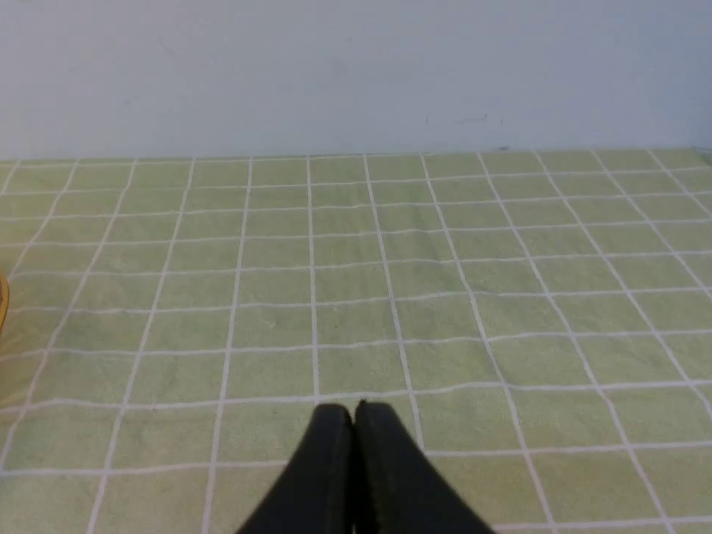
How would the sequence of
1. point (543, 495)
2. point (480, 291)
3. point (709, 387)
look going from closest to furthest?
point (543, 495) → point (709, 387) → point (480, 291)

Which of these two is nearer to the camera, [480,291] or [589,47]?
[480,291]

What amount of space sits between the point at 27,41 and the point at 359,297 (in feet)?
1.058

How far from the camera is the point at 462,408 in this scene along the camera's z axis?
33.0 cm

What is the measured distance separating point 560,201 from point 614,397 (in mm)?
194

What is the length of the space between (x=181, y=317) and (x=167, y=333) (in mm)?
16

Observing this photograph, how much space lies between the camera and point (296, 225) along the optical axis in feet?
1.553

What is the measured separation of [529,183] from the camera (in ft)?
1.693

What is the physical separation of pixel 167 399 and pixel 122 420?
24 mm

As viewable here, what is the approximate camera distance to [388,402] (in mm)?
334

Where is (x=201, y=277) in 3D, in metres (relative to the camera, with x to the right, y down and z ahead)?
(-0.098, 0.007, 0.422)

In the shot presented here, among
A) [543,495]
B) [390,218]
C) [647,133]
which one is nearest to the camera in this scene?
[543,495]

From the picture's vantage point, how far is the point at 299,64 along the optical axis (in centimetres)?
51.6

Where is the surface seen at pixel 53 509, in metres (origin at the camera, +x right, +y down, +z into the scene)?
(-0.130, 0.104, 0.284)

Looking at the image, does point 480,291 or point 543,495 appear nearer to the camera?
point 543,495

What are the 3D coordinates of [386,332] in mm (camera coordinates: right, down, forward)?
(17, 37, 377)

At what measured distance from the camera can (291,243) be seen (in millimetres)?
453

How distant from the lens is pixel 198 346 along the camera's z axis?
36.9cm

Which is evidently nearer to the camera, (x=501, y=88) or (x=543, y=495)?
(x=543, y=495)

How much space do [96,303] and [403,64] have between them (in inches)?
11.31

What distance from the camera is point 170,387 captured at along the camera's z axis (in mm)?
343

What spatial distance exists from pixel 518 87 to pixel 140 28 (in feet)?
0.951

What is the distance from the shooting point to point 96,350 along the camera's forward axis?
0.367 m
